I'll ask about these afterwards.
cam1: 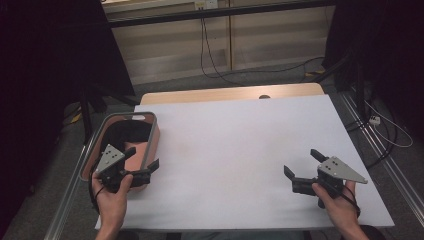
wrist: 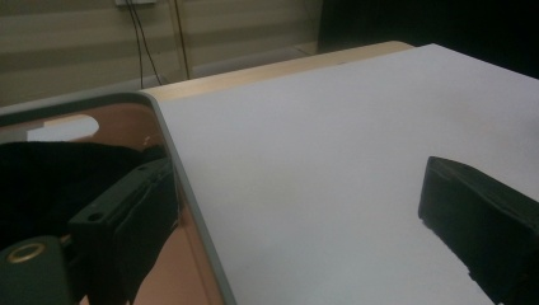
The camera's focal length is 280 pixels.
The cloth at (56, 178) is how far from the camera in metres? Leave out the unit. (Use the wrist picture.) 0.236
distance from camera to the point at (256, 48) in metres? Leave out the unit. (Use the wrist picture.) 1.711
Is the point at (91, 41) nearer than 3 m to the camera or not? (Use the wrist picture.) Yep
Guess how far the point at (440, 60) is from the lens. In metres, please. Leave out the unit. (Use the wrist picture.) 0.577
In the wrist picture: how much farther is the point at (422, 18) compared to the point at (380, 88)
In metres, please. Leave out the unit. 0.808
